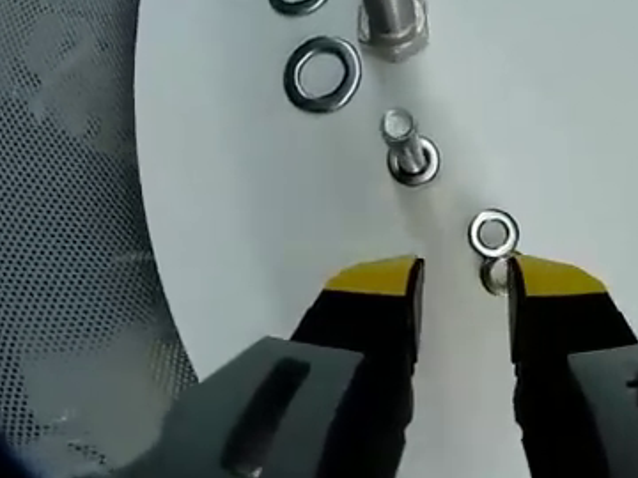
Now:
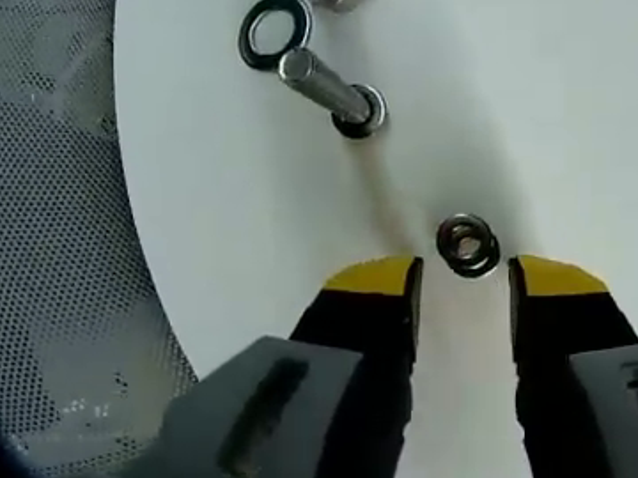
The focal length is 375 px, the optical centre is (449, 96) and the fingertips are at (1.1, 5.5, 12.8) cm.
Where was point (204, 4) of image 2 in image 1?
[243, 35]
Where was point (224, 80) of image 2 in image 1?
[265, 115]
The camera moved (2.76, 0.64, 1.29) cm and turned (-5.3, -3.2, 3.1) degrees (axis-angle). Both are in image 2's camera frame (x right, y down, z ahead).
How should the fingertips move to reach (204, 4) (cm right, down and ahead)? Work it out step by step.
Match in image 1: (243, 35)
Lens distortion: too large to triangulate
Estimated depth: about 15.6 cm
Right of the camera: about -12.4 cm
Down from the camera: about -4.7 cm
Offset = (right, down, depth) - fingertips = (-12.4, -4.7, 15.6) - (1.1, 5.5, 12.8) = (-13.5, -10.2, 2.8) cm
Would closing now pinch that exact spot? no
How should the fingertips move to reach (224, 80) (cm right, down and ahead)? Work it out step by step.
Match in image 1: (265, 115)
Lens distortion: too large to triangulate
Estimated depth: about 14.6 cm
Right of the camera: about -10.1 cm
Down from the camera: about -0.7 cm
Offset = (right, down, depth) - fingertips = (-10.1, -0.7, 14.6) - (1.1, 5.5, 12.8) = (-11.2, -6.2, 1.8) cm
Would closing now pinch that exact spot? no
